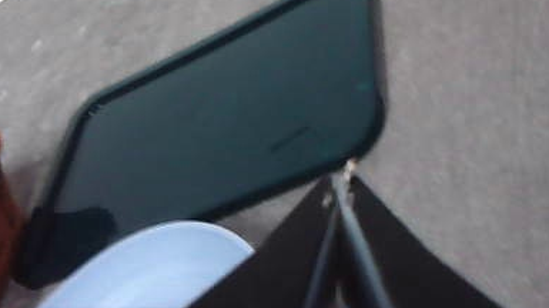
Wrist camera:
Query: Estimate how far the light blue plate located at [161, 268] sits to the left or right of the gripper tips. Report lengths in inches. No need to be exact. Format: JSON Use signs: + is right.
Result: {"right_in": -4}
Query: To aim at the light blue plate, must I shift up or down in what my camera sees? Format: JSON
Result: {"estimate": "down"}
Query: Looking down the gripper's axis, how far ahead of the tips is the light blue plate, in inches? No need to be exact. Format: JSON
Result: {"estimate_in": 6}
